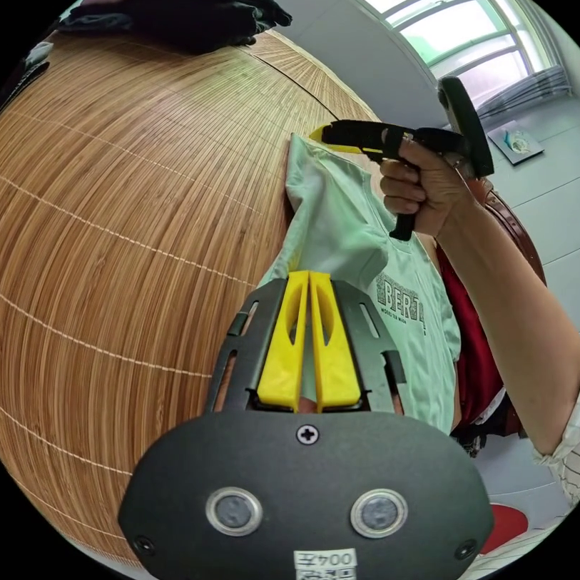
1. Is the point at (464, 297) nearer the camera than the point at (399, 199) is? Answer yes or no.
No.
2. please estimate depth for the point at (189, 145)
In mm, please.
170
3. What distance is the point at (135, 271) from the camera at, in mm?
126
4. Which one is more in the foreground, the point at (137, 246) or the point at (199, 185)?
point at (137, 246)
5. Quick check: how far is the point at (399, 199) from the point at (199, 185), in mm?
205
